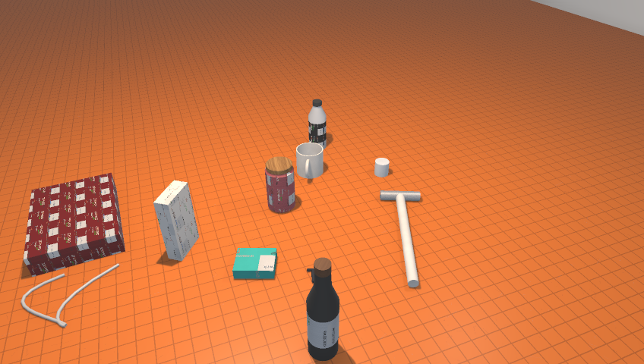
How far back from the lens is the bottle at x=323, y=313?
roughly 78.7 centimeters

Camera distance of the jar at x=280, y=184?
roughly 117.6 centimeters

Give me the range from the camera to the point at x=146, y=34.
roughly 256.0 centimeters

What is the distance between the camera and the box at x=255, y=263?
roughly 104.2 centimeters

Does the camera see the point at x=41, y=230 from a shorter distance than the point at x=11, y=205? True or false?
true

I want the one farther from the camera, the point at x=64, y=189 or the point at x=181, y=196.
the point at x=64, y=189

